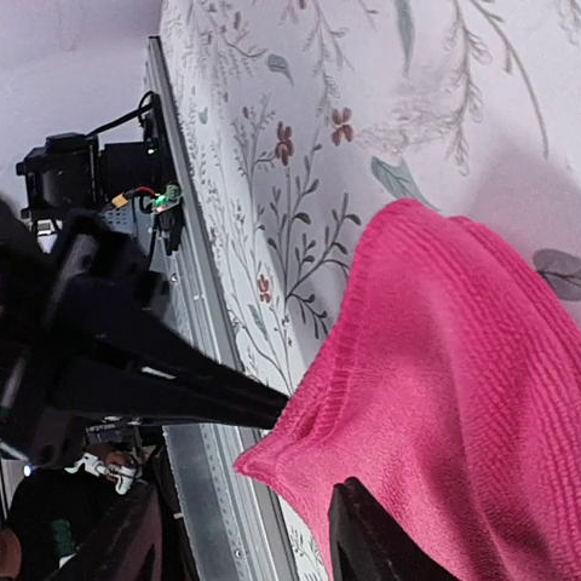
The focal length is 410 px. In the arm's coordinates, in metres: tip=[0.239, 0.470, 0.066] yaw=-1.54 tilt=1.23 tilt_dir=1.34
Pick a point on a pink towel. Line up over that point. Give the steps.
Pink towel: at (481, 429)
Going straight down, the gripper lands at: (381, 456)
Offset right in the image ≈ 0.037 m
Offset up in the image ≈ 0.030 m
Image right, in the arm's axes = (cos(yaw), sin(yaw)) = (cos(-1.54), sin(-1.54)) = (0.031, -1.000)
Image up, in the arm's axes = (-sin(yaw), cos(yaw)) = (1.000, 0.031)
Move = offset right · image right + offset up · image up = 0.037 · (0.031, -1.000) + 0.030 · (1.000, 0.031) = (0.031, -0.036) m
Target = tip + move = (0.239, 0.470) + (0.031, -0.036) = (0.270, 0.434) m
Length of the move = √(0.031² + (-0.036)²) = 0.048 m
Lined up before moving (within 0.02 m)? 0.048 ≥ 0.02, so no
